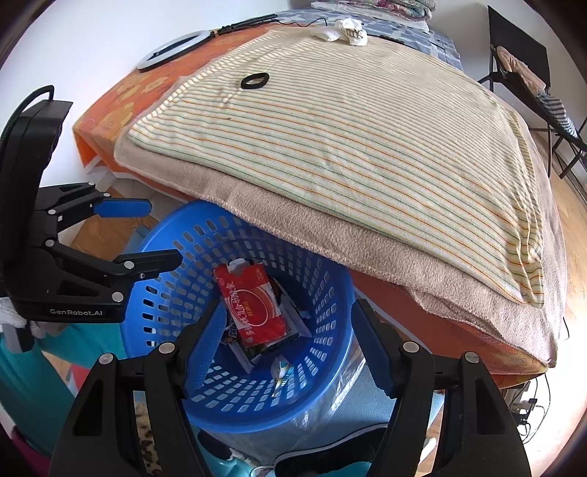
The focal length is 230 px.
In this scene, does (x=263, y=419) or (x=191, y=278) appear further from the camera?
(x=191, y=278)

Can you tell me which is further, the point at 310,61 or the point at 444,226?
the point at 310,61

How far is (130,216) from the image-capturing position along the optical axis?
0.566 ft

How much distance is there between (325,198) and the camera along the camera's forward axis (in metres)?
0.160

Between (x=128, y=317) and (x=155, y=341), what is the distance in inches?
1.94

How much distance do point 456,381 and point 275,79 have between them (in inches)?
13.30

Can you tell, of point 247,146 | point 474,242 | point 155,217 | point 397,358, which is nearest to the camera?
point 397,358

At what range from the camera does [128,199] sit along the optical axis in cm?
16.4

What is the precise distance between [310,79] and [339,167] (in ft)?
0.543

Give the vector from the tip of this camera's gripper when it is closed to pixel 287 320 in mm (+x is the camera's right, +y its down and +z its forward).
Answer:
(-4, 100, 260)

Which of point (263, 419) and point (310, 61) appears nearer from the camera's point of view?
point (263, 419)

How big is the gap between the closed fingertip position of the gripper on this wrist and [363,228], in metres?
0.076

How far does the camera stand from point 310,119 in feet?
0.656

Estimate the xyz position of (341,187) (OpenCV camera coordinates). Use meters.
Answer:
(0.040, -0.043, 0.167)

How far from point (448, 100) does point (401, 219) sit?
252 millimetres

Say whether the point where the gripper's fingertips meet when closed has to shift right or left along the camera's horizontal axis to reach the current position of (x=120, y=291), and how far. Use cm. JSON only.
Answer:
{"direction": "left", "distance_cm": 9.7}

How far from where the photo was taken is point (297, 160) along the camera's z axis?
180 millimetres

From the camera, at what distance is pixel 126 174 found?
46.4 cm

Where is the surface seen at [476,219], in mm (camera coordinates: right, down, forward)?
(168, -21, 149)

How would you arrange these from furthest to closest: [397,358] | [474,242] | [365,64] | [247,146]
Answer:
[365,64] > [247,146] > [474,242] > [397,358]

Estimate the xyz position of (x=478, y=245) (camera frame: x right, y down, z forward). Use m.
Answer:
(0.159, 0.002, 0.140)

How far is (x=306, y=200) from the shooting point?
16.2cm

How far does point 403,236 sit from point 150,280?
277 millimetres

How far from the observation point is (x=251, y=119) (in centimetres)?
20.8

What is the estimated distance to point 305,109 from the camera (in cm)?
20.5

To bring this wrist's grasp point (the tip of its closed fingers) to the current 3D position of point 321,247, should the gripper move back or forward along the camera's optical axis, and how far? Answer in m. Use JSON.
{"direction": "forward", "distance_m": 0.028}

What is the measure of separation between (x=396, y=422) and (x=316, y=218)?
13.8cm
